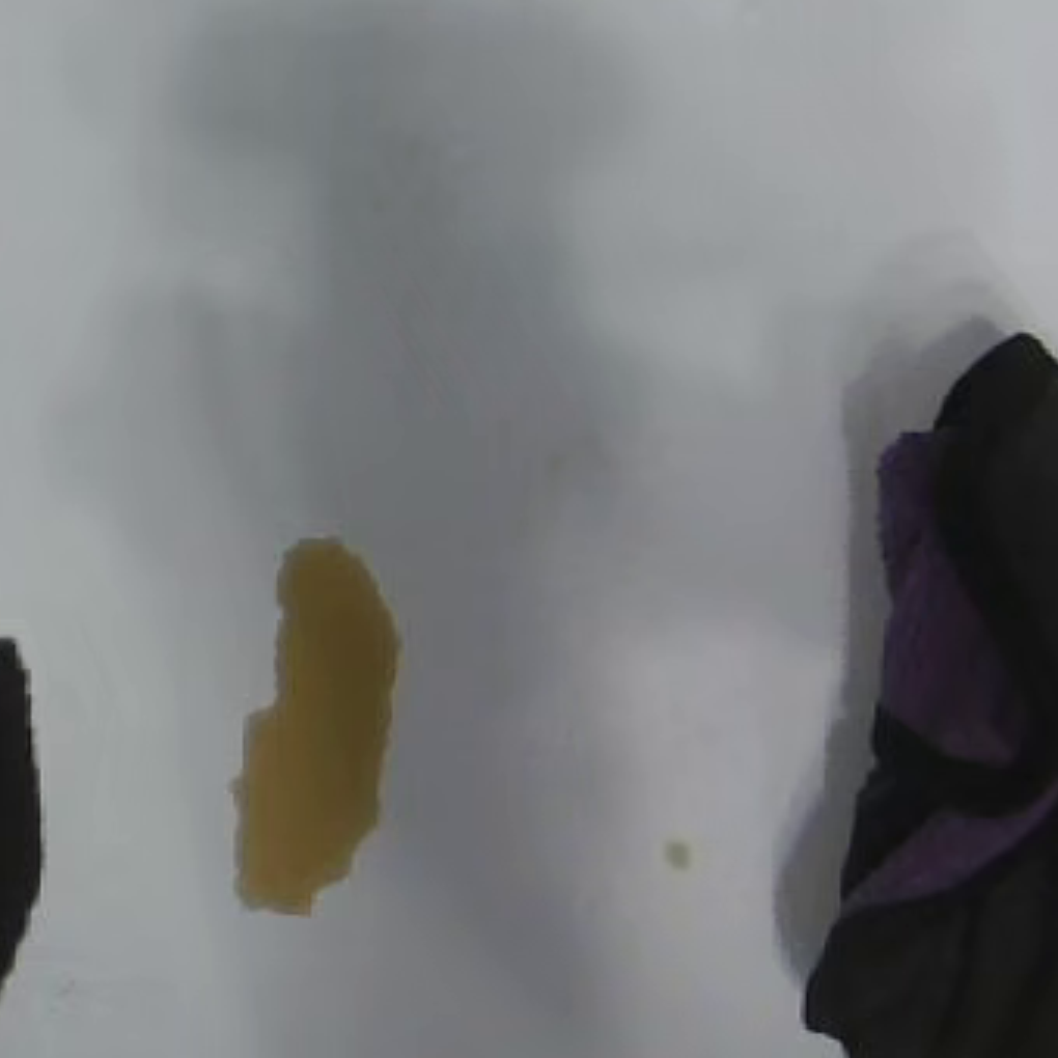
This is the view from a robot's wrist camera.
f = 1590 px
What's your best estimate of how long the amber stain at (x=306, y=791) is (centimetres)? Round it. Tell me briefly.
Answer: The length of the amber stain at (x=306, y=791) is about 8 centimetres.
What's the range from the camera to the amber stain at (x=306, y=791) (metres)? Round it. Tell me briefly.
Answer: The distance from the camera to the amber stain at (x=306, y=791) is 0.33 metres.
